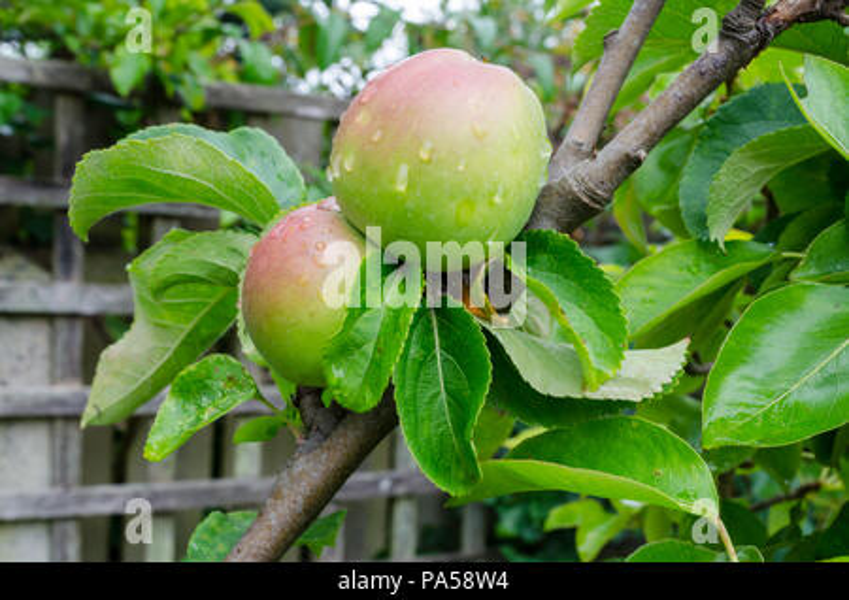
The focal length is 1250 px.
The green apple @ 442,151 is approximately 0.069m in width.
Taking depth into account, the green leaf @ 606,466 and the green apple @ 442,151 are 0.121m apart.
